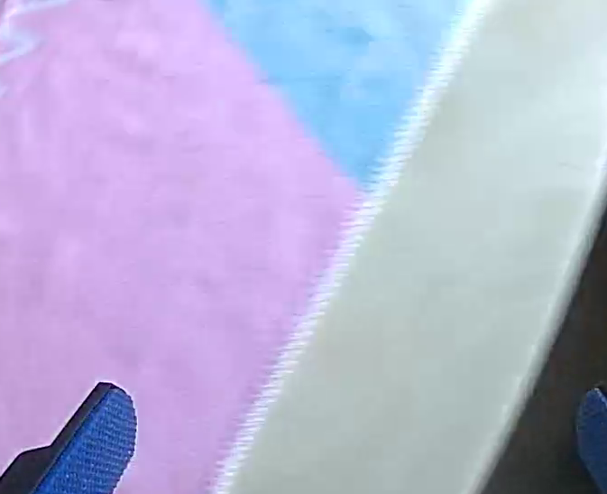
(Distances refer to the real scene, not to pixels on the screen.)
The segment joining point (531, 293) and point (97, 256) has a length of 6.0 inches.
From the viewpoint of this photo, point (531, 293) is 6.1 inches away.
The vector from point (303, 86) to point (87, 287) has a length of 4.3 inches.
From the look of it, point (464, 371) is 6.1 inches from the camera.
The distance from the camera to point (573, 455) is 29.3 inches.
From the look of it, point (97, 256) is 7.8 inches from the camera.
